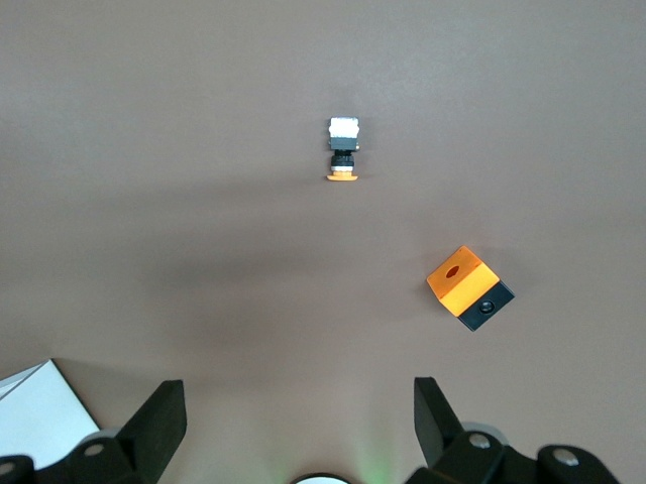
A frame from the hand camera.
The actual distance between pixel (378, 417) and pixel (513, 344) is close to 9.5 inches.
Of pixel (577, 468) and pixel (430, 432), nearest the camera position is pixel (577, 468).
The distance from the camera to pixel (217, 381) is 24.2 inches.
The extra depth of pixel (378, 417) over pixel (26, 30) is 6.3 inches.
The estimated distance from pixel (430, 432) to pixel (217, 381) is 21.7 inches.
